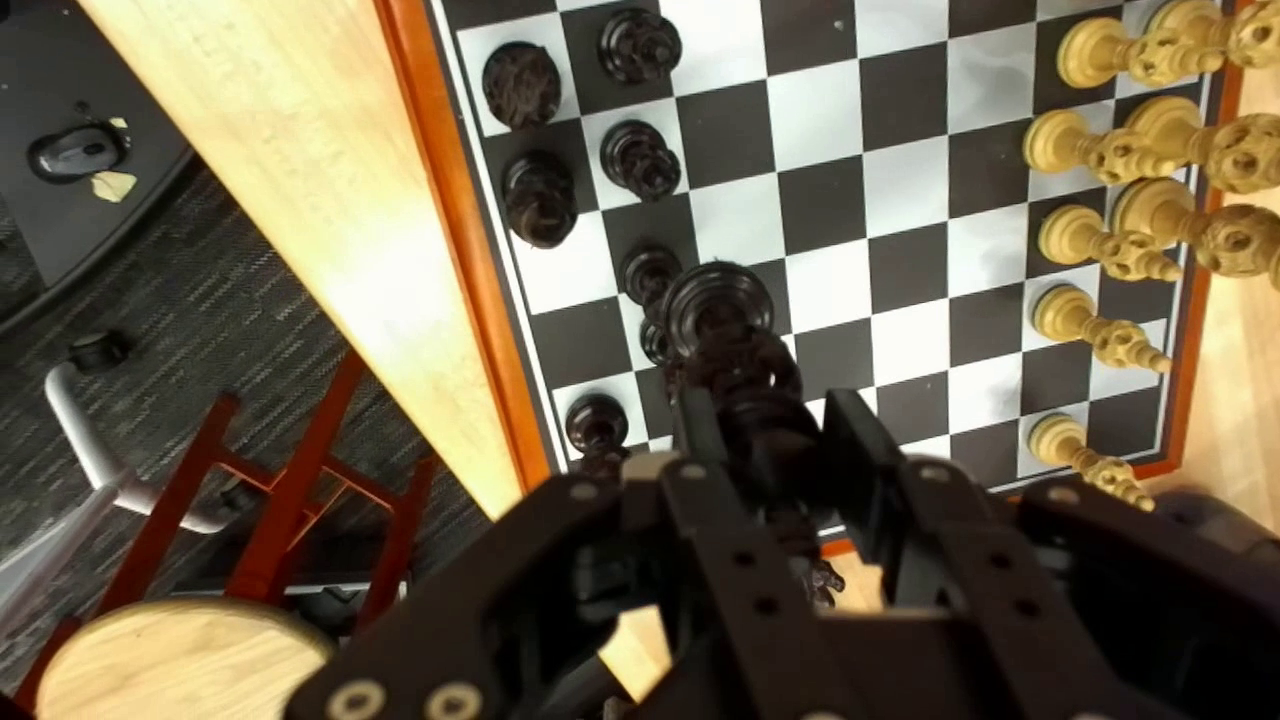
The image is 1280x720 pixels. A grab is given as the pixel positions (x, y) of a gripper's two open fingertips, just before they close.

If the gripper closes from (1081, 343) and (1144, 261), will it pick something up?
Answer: No

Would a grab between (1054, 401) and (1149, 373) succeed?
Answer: No

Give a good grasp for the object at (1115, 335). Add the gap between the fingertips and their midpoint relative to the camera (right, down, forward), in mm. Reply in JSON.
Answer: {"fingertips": [[1075, 373], [1132, 295]], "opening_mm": 43, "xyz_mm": [216, -12, 343]}

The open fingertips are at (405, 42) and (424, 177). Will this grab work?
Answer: No

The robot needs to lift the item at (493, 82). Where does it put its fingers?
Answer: [[462, 77], [586, 102]]

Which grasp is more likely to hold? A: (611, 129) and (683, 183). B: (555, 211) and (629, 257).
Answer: A

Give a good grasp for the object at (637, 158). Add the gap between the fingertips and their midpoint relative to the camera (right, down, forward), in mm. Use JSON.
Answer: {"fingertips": [[618, 208], [675, 123]], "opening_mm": 38, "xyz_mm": [2, -75, 283]}

